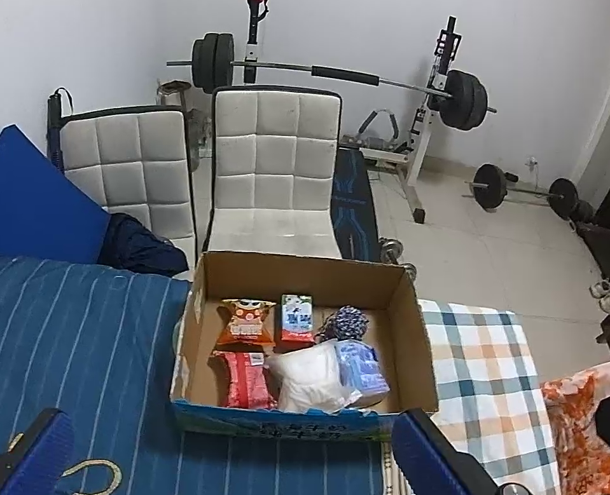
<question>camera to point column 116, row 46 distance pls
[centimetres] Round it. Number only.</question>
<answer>124</answer>
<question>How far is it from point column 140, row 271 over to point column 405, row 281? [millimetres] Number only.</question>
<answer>715</answer>
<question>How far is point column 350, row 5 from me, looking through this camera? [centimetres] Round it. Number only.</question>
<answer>178</answer>
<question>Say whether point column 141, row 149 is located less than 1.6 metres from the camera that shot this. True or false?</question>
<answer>True</answer>
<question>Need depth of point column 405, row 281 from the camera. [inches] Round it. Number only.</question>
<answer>24</answer>
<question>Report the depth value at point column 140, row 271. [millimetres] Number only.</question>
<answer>995</answer>
